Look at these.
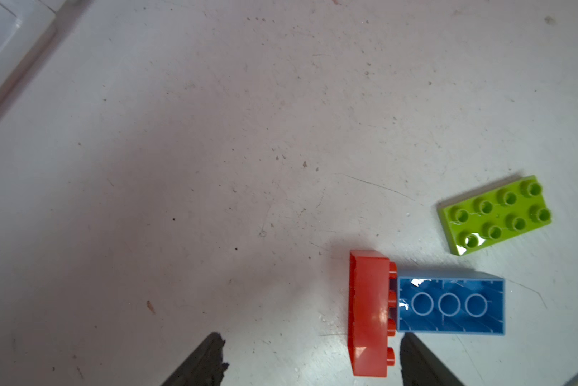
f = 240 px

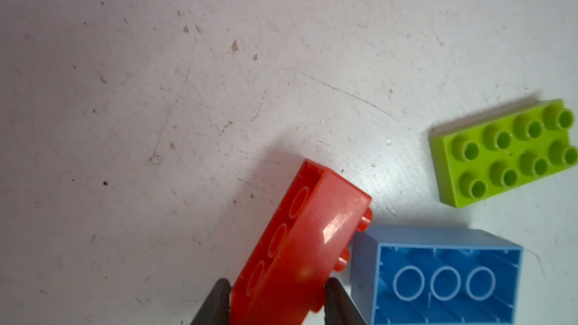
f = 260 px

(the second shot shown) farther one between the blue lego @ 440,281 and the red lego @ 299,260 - the blue lego
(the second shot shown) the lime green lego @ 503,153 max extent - 66 mm
